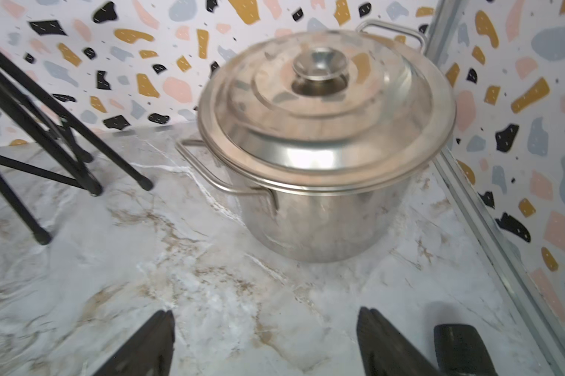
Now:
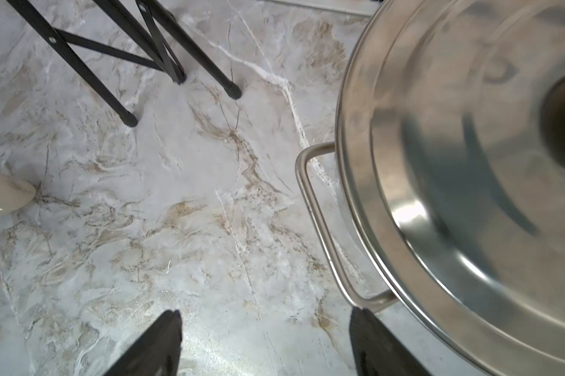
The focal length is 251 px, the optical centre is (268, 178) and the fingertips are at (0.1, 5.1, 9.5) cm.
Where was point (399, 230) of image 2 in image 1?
[243, 150]
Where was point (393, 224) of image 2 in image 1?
[239, 149]
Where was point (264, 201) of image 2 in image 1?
[185, 254]
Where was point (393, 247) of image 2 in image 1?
[244, 159]
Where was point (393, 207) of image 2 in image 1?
[235, 140]
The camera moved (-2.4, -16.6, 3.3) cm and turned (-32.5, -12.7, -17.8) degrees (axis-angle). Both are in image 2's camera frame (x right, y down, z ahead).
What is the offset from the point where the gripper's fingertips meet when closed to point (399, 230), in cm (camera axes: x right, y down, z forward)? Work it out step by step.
Match in image 1: (243, 150)
Lens distortion: small
Corrected for the turn = (243, 150) rotated by (32.5, 12.7, 17.8) degrees = (340, -22)
Parallax in y = -22 − 230 = -252 px
Pixels from centre = -22 − 178 = -200 px
Depth = (focal length × move down − pixels from centre × move ahead) ÷ parallax = (251 × (-16.6) − (-200) × 3.3) ÷ (-252) = (-4166.6 − (-660)) ÷ (-252) = -3506.6 ÷ (-252) = 13.9 cm
Right of the camera ≈ 7.3 cm
Down from the camera ≈ 2.7 cm
Offset = (right, down, depth) − fingertips = (7.3, 2.7, 13.9) − (0.1, 5.1, 9.5) = (7.2, -2.4, 4.4) cm
Would the fingertips close on that exact spot? no
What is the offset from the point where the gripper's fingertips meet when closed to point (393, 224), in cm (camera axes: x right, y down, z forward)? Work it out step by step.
Match in image 1: (239, 149)
Lens distortion: small
Corrected for the turn = (239, 149) rotated by (32.5, 12.7, 17.8) degrees = (336, -25)
Parallax in y = -25 − 224 = -249 px
Pixels from centre = -25 − 178 = -203 px
Depth = (focal length × move down − pixels from centre × move ahead) ÷ parallax = (251 × (-16.6) − (-203) × 3.3) ÷ (-249) = (-4166.6 − (-669.9)) ÷ (-249) = -3496.7 ÷ (-249) = 14.0 cm
Right of the camera ≈ 7.0 cm
Down from the camera ≈ 2.4 cm
Offset = (right, down, depth) − fingertips = (7.0, 2.4, 14.0) − (0.1, 5.1, 9.5) = (6.9, -2.7, 4.5) cm
Would the fingertips close on that exact spot? no
